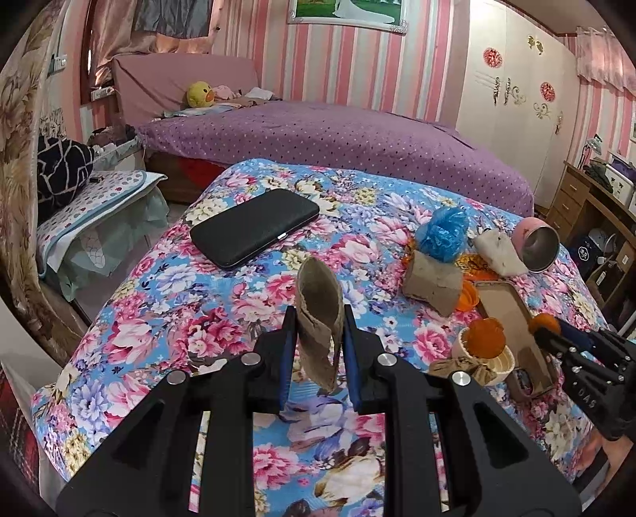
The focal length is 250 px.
> What distance separates the floral bedspread at (159, 318) from the camera? No need to be exact.
The camera is 0.17 meters from the floral bedspread at (159, 318).
> Is point (281, 226) nearer than 0.2 meters to the camera or not? Yes or no?
No
> Which has the larger depth value, point (269, 225) or point (496, 344)?
Point (269, 225) is the more distant one.
> Which is the closer of the two, point (402, 78) or point (416, 275)?
That's point (416, 275).
> Estimate the camera's range to point (266, 45). No need to be exact.
About 2.08 meters.
> How far does point (269, 225) sit from the floral bedspread at (159, 318)? No need to be exact.
I get 0.15 meters.
> What's the distance to point (266, 377) from the camera position? No need to be exact.
That's 0.07 meters.
> I'd like to know the distance between point (281, 226) and point (266, 45). No need to be exact.
I get 3.07 meters.
